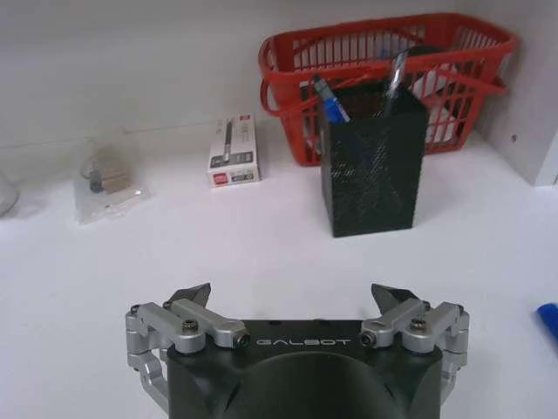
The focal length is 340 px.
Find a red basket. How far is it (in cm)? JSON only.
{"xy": [452, 80], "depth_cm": 31.5}
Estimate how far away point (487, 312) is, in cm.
23.3
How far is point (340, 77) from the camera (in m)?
0.310
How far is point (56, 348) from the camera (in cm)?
25.3
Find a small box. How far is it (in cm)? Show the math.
Position in the image: (233, 156)
Opposite edges: (210, 152), (256, 148)
Span in the image = √((256 − 210)² + (152 − 148)²) = 46 px
True span ≈ 5.7 cm
Distance = focal length × true span / span in the image = 340 × 5.7 / 46 = 42.1 cm
